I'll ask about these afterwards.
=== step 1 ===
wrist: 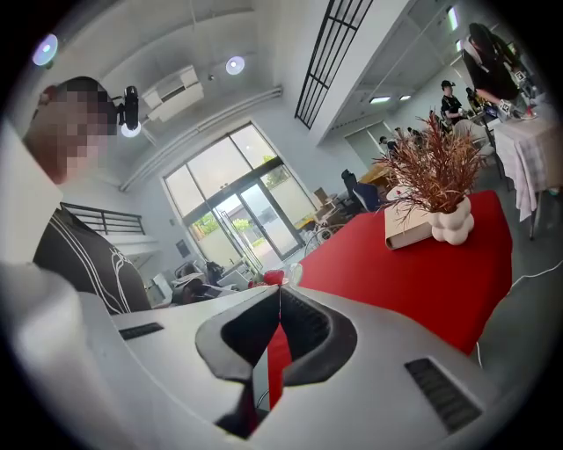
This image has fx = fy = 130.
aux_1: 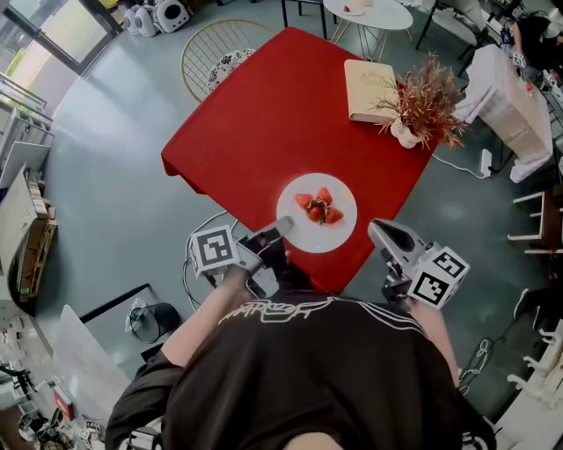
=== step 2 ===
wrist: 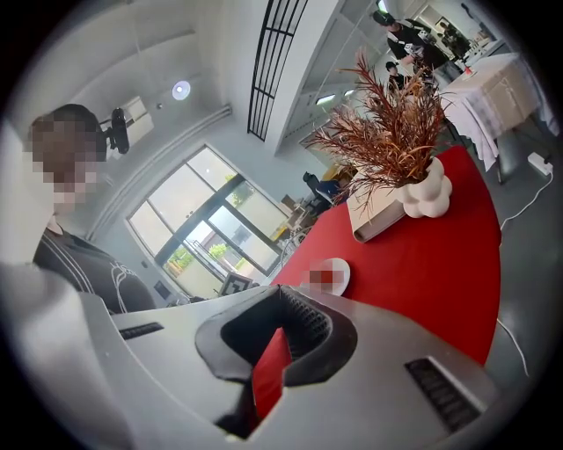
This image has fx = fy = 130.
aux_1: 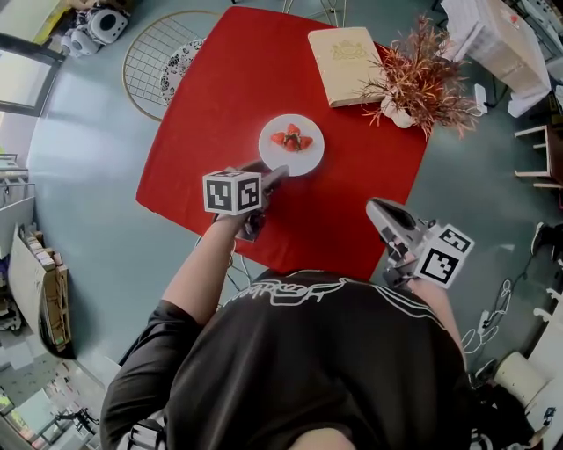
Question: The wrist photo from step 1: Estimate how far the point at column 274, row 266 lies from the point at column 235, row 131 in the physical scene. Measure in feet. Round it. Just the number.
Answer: 14

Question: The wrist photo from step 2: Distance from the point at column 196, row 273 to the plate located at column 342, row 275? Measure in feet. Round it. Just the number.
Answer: 12

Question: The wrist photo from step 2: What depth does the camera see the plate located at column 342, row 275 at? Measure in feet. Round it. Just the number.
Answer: 1

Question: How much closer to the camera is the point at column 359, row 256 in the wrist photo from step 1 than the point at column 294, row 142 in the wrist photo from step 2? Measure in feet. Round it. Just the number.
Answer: 12

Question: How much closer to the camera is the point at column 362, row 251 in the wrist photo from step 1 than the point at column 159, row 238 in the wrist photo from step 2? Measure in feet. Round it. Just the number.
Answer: 8

